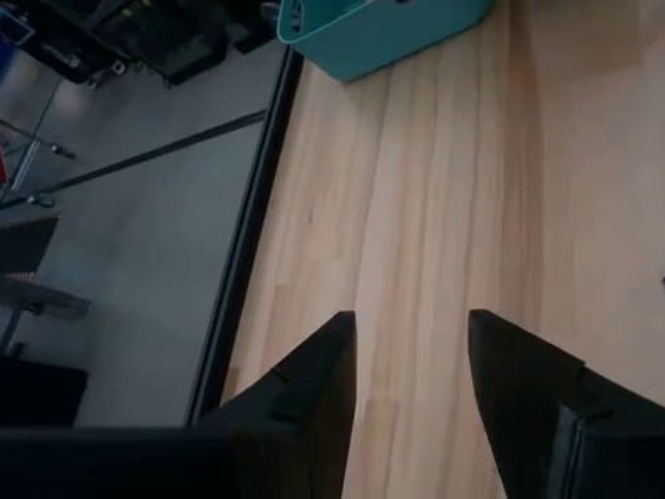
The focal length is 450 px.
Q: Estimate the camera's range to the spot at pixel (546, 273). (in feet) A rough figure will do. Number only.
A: 1
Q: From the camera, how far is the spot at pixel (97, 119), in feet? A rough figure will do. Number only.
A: 11
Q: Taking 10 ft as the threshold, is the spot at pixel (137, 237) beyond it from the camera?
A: no
